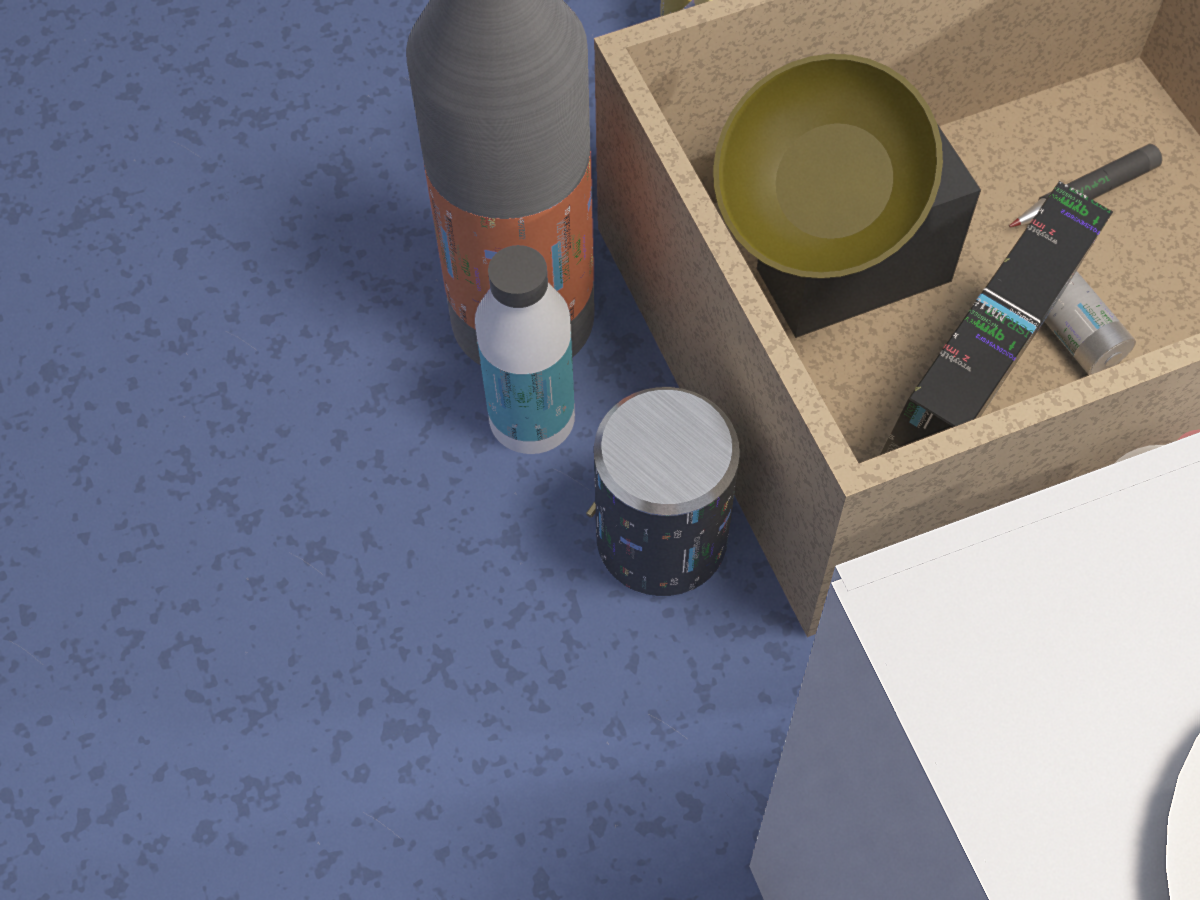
- Out of the battery seen at x=1089, y=328 and the can seen at x=664, y=490, which one is the farther away?
= battery
- i need the depth for pixel x=1049, y=87
In cm, please.
= 104.7
- Distance from camera: which is greater, pixel x=928, y=350 or pixel x=996, y=813?
= pixel x=928, y=350
- Give me the depth of pixel x=676, y=518. In cm, please.
= 78.9
- Distance from camera to the marker seen at x=1105, y=177: does it exceed 210 centimeters? Yes or no?
= No.
- How far does the camera sit from the bowl seen at x=828, y=165, in cm?
= 87.9
- For pixel x=1010, y=486 and pixel x=1104, y=42, which is farther from the camera?
= pixel x=1104, y=42
